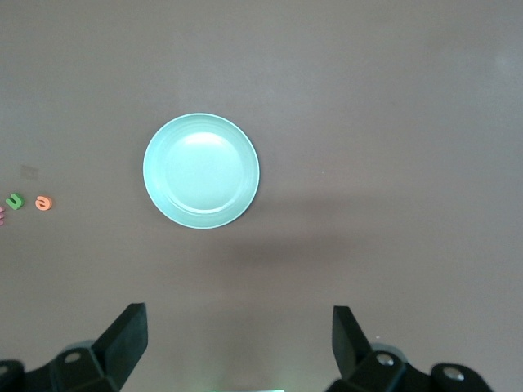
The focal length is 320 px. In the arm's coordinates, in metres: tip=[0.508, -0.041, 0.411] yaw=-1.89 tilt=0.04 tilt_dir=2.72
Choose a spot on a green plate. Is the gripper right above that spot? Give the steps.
Green plate: pixel (202, 171)
Spot straight below the gripper: (256, 194)
Gap right in the image ≈ -0.094 m
Gap up in the image ≈ 0.044 m
Image right, in the arm's axes = (cos(yaw), sin(yaw)) = (cos(-1.89), sin(-1.89)) = (-0.314, -0.949)
Image up, in the arm's axes = (-sin(yaw), cos(yaw)) = (0.949, -0.314)
Move = gap right × image right + gap up × image up = -0.094 × (-0.314, -0.949) + 0.044 × (0.949, -0.314) = (0.071, 0.075) m
New position = tip + move = (0.508, -0.041) + (0.071, 0.075) = (0.579, 0.034) m
Distance to move = √(0.071² + 0.075²) = 0.103 m
Lined up (within 0.02 m)? 0.103 ≥ 0.02, so no
